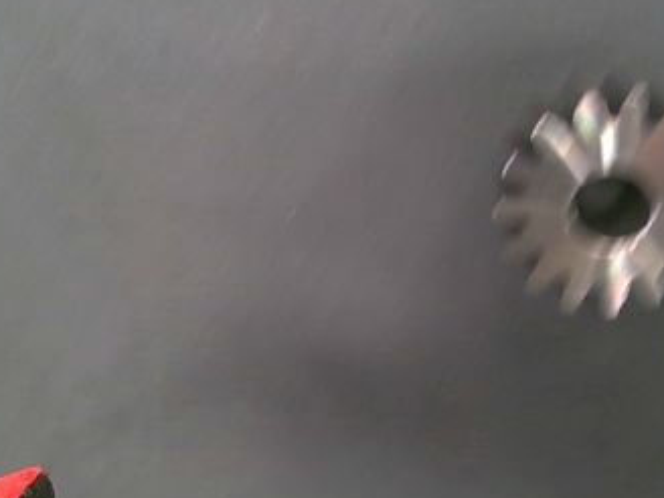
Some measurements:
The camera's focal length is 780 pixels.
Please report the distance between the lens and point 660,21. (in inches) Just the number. 5.9
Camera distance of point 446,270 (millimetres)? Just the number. 175
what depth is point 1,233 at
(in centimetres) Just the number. 19.1
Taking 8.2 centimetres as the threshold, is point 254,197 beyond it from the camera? yes
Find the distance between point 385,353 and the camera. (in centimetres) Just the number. 18.6
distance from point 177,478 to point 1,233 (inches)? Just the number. 3.1
